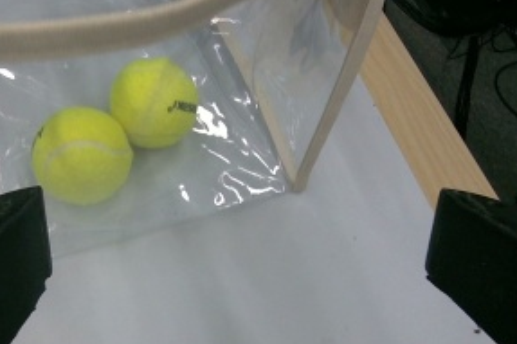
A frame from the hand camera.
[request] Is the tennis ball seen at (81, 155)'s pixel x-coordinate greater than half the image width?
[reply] no
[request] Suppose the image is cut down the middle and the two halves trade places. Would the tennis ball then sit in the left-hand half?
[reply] no
